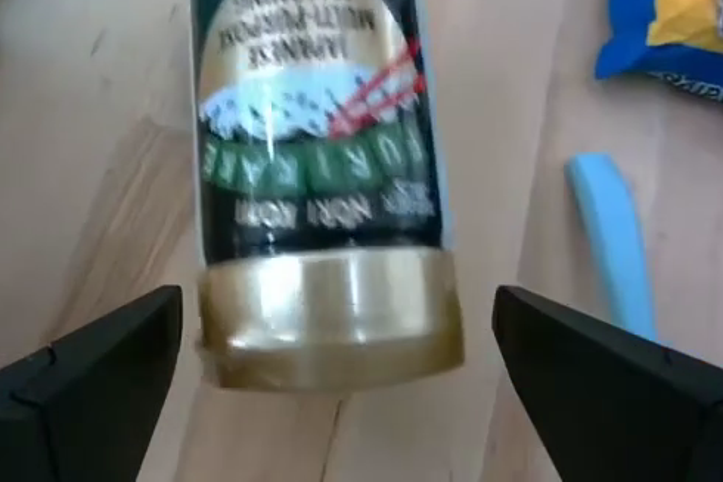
<question>Say whether the gold lid seen at 329,317 is less than 2in from the pincer tips. Return JSON.</question>
<answer>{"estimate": true}</answer>
